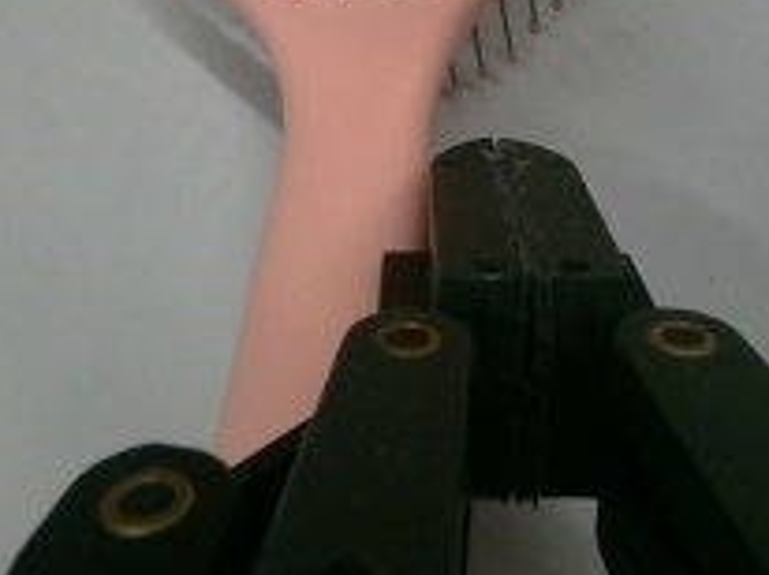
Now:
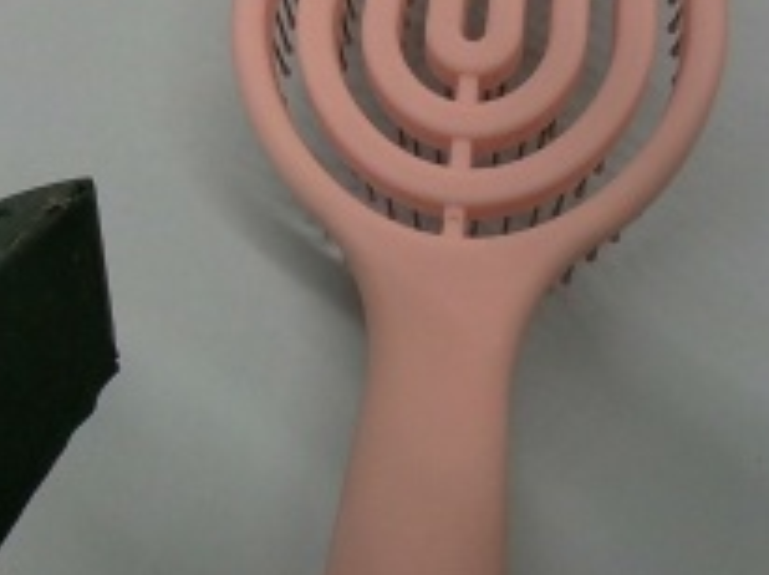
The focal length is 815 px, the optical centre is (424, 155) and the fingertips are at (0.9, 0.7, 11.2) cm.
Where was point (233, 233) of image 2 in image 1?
[165, 38]
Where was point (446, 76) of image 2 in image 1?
out of view
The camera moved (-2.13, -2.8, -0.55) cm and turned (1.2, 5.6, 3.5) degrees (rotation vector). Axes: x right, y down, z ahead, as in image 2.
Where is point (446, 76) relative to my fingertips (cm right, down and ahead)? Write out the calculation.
In image 1: out of view, so can't triangulate
Depth by eye ≈ 10.1 cm
Right of the camera = (x - centre x) * depth / focal length = (446 - 424) * 10.1 / 815 = 0.3 cm
Down from the camera = (y - centre y) * depth / focal length = (76 - 155) * 10.1 / 815 = -1.0 cm
From the fingertips = (right, down, depth) - fingertips = (0.3, -1.0, 10.1) - (0.9, 0.7, 11.2) = (-0.6, -1.7, -1.1) cm
Would closing now pinch that exact spot? no
